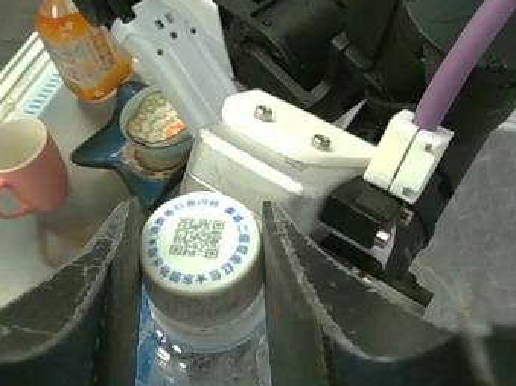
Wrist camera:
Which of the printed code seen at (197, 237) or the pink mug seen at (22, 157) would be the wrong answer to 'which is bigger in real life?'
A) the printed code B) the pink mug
A
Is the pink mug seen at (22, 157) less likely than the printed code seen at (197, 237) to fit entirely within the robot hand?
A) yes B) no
A
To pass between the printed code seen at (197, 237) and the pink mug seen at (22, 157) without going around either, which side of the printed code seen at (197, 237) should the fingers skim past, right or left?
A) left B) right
A
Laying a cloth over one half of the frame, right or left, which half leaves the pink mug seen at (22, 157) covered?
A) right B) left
B
